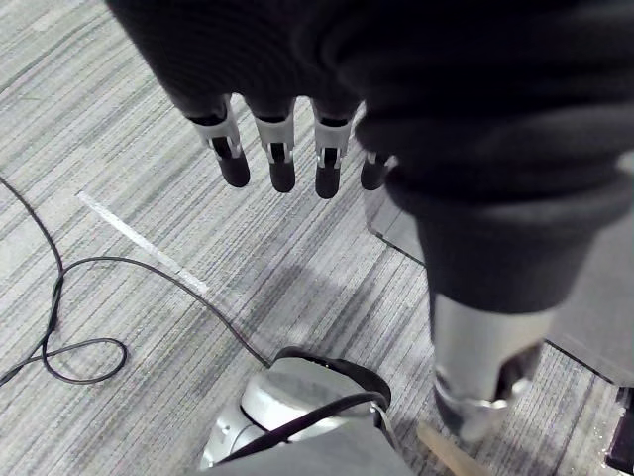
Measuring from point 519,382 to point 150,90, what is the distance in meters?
0.82

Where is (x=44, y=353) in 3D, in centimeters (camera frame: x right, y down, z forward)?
(-44.6, 16.7, 47.4)

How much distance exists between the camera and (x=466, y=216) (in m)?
0.08

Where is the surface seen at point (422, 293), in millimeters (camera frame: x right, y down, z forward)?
(174, 80, 533)

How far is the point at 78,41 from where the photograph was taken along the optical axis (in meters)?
0.70

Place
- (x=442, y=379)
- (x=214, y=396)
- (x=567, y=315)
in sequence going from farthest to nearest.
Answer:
(x=214, y=396) > (x=567, y=315) > (x=442, y=379)

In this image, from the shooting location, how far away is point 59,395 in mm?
466

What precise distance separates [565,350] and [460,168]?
1.826ft

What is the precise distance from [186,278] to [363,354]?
1.096 ft

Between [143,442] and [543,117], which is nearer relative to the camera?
[543,117]

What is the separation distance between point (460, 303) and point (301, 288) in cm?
44.7

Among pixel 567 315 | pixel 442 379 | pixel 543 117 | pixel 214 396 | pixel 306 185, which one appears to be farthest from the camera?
pixel 306 185

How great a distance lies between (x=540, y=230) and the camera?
0.07 meters

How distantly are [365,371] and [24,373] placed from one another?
21.45 inches

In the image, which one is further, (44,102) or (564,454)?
(44,102)

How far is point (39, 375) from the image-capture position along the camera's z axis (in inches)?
18.66

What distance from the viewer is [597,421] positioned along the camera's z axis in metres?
0.47

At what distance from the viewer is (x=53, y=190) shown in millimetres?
576

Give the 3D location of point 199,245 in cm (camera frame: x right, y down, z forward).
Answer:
(-23.0, -0.5, 55.1)

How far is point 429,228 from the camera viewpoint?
8.6 centimetres

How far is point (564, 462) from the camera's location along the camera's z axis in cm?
45.6

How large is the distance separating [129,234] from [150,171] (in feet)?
0.45

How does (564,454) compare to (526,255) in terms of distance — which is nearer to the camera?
(526,255)
